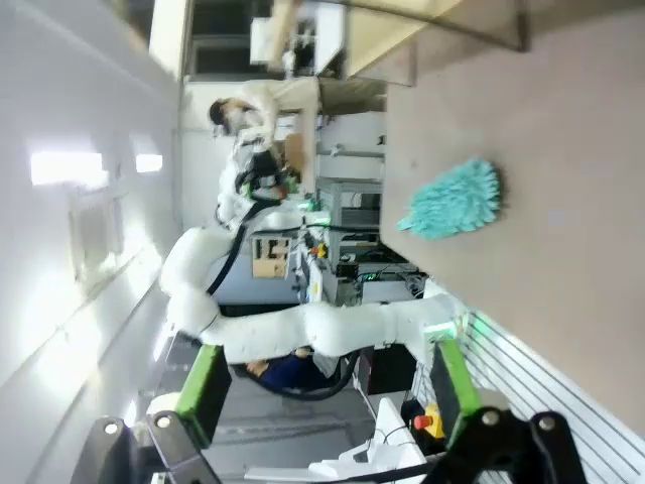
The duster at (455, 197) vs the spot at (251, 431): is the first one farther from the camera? No.
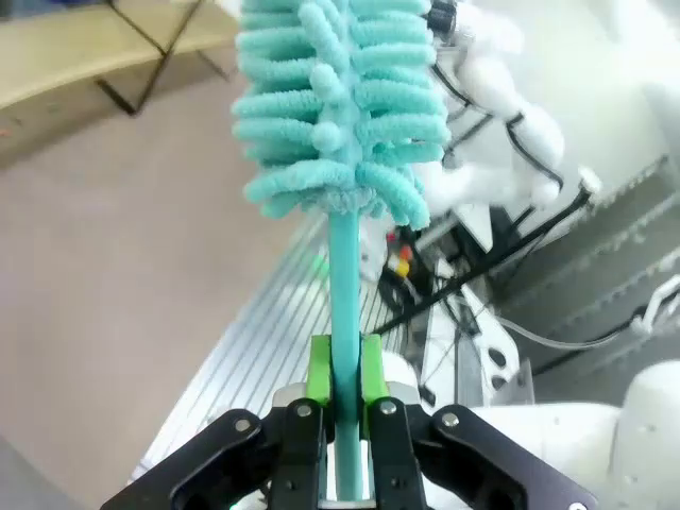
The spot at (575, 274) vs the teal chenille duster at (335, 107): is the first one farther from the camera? Yes.
